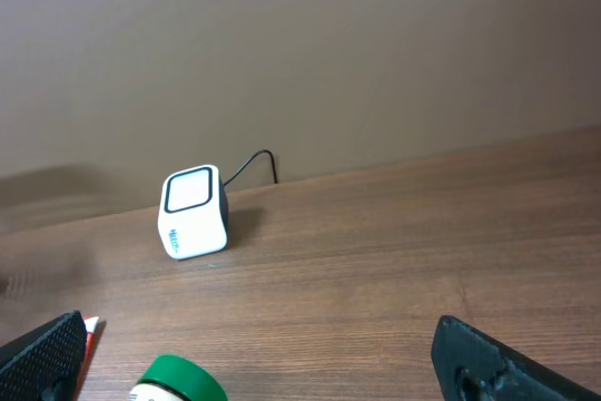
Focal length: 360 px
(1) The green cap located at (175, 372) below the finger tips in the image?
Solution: yes
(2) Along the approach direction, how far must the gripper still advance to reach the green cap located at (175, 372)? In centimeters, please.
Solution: 10.0
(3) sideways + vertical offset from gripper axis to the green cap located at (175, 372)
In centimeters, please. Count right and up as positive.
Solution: (-5.7, -13.6)
